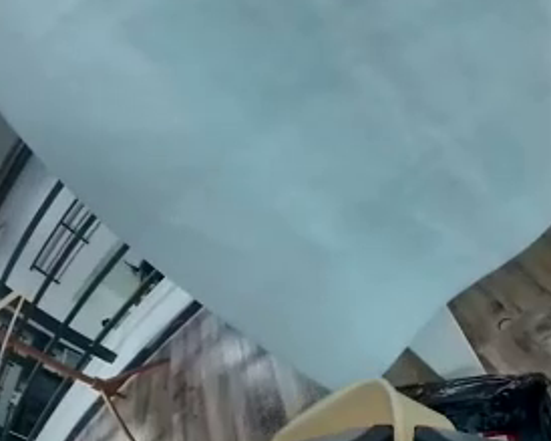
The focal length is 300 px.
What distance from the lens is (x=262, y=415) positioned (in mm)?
766

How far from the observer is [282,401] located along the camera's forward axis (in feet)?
2.468

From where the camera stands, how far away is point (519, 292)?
0.481 m

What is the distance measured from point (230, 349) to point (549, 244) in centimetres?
104.0

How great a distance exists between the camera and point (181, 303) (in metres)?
1.393

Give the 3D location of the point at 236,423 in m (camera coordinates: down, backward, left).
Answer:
(0.576, -0.811, 0.154)

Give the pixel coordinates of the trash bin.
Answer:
(493,411)

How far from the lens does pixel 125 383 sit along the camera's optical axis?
1.460 meters

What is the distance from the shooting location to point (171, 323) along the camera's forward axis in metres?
1.373

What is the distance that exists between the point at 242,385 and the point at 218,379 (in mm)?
137

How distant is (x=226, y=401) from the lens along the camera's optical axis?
2.951 feet

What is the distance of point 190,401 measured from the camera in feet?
3.358

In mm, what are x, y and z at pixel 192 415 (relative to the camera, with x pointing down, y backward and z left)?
(641, -971, 332)
